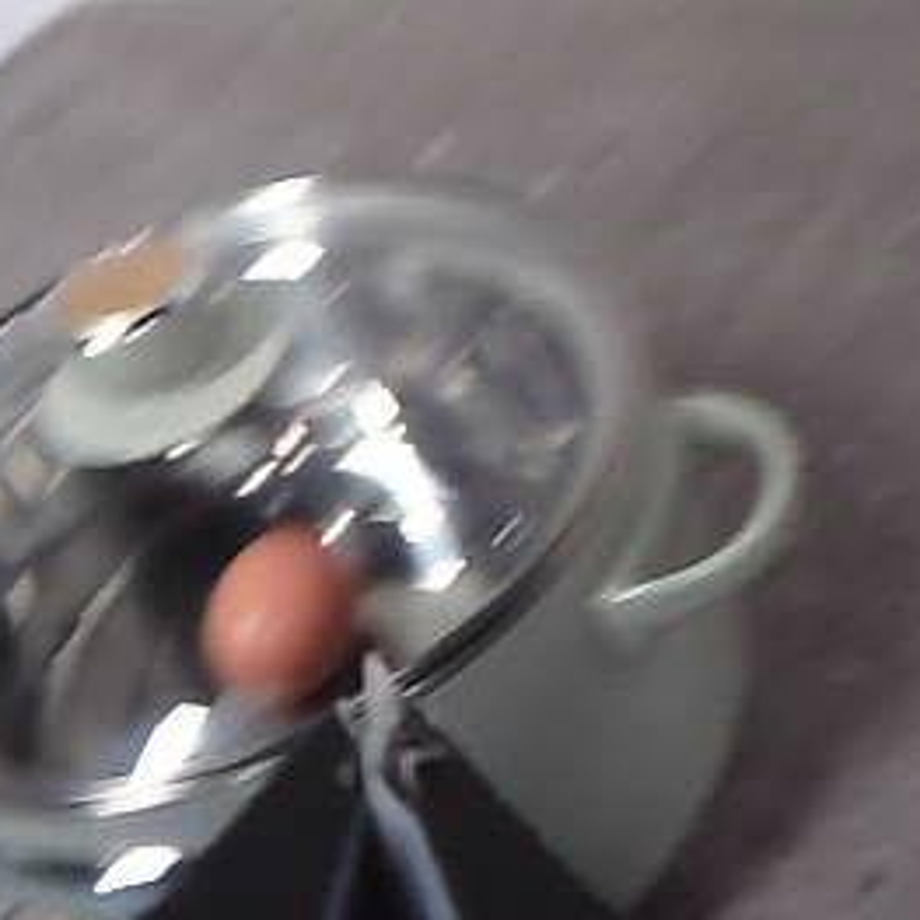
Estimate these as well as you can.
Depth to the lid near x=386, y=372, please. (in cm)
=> The z-distance from the camera to the lid near x=386, y=372 is 51.0 centimeters.
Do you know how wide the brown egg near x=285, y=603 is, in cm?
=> The real-world width of the brown egg near x=285, y=603 is close to 5.0 centimeters.
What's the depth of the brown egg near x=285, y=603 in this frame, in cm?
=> The distance between the lens and the brown egg near x=285, y=603 is 46.2 centimeters.
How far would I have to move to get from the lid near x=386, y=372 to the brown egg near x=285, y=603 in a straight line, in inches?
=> Going straight from the lid near x=386, y=372 to the brown egg near x=285, y=603 covers 3.5 inches.
